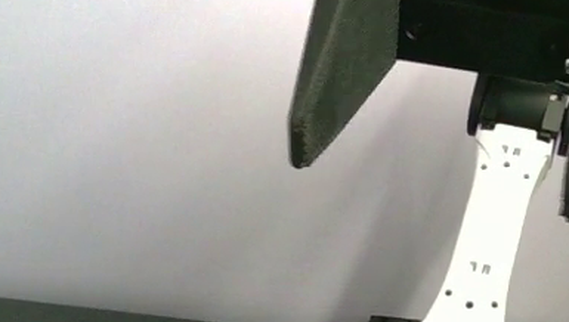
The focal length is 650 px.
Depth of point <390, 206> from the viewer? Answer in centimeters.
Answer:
approximately 72.2 centimeters
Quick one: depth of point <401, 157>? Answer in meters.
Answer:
approximately 0.707 meters
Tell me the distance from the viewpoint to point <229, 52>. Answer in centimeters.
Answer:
approximately 70.2 centimeters
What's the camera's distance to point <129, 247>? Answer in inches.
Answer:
approximately 30.3 inches
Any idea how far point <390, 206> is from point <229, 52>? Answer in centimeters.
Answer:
approximately 23.9 centimeters
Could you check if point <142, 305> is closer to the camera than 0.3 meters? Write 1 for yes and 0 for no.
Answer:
0
